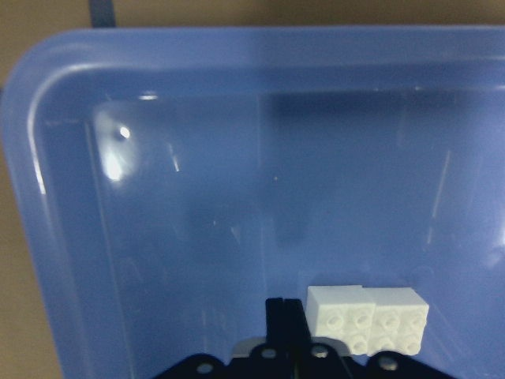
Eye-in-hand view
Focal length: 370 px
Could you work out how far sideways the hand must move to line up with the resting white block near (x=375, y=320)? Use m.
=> Something like 0.053 meters right.
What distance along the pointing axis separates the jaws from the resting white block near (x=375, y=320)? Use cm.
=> 3.6 centimeters in the pointing direction.
